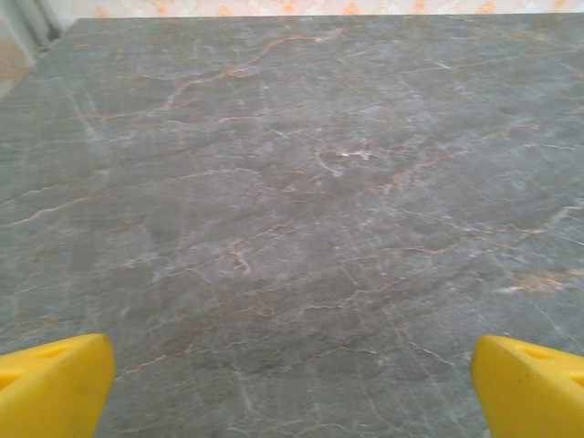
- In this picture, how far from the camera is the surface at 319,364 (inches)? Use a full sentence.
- The surface at 319,364 is at a depth of 6.3 in.
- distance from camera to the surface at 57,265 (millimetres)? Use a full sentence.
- The distance between the lens and the surface at 57,265 is 196 mm.
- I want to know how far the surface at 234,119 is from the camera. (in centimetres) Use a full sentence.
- The distance from the camera to the surface at 234,119 is 27.0 cm.
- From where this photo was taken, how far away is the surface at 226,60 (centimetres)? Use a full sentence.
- The camera is separated from the surface at 226,60 by 32.5 cm.
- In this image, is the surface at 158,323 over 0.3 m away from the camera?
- No
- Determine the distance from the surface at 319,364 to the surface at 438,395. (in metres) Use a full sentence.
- distance from the surface at 319,364 to the surface at 438,395 is roughly 0.051 m
